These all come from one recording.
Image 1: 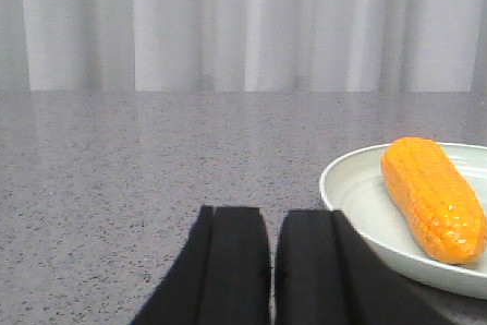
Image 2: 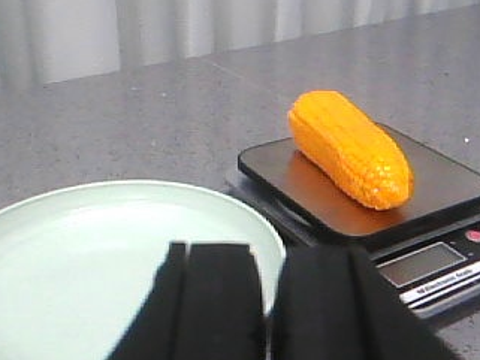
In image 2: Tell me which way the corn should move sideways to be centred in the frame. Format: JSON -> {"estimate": "left"}
